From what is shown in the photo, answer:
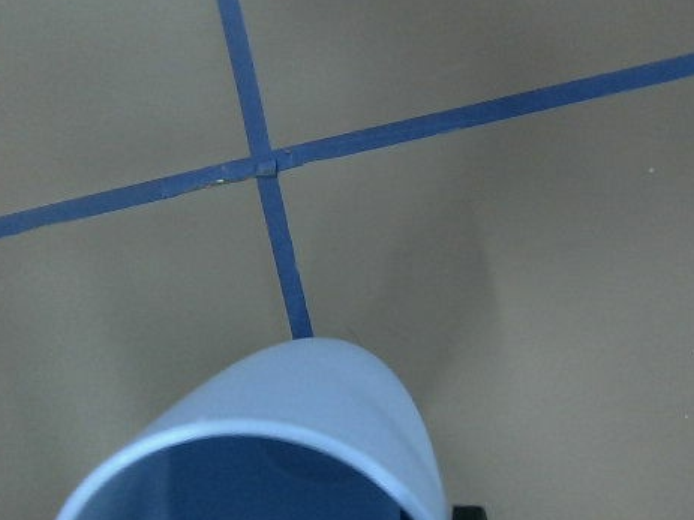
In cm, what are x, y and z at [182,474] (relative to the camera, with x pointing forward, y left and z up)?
(18.7, 4.4, -5.7)

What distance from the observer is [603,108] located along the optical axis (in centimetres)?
32.1

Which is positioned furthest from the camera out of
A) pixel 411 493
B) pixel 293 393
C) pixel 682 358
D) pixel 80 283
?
pixel 80 283

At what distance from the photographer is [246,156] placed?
0.335m

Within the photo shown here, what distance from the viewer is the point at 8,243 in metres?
0.346

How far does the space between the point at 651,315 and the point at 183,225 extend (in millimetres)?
226

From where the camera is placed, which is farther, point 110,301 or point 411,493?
point 110,301

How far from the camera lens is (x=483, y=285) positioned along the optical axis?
12.92 inches

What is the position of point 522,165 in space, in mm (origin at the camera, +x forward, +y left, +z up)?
(325, -82, 44)

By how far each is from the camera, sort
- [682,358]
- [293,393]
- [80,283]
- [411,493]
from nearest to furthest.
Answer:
[411,493] → [293,393] → [682,358] → [80,283]

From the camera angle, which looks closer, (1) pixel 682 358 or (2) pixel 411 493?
(2) pixel 411 493

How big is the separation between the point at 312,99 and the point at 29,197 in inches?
5.62

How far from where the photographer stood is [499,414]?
1.081 feet

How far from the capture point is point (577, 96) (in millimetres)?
322

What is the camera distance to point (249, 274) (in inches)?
13.27

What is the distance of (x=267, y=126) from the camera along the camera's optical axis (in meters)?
0.334

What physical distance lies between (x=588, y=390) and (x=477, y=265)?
0.080 metres

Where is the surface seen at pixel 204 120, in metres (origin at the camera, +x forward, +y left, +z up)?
(0.336, 0.066, 0.065)

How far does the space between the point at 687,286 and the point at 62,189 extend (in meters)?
0.300

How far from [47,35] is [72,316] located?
133 millimetres

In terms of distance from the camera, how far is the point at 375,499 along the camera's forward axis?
0.705ft

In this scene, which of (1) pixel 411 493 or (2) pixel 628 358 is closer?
(1) pixel 411 493
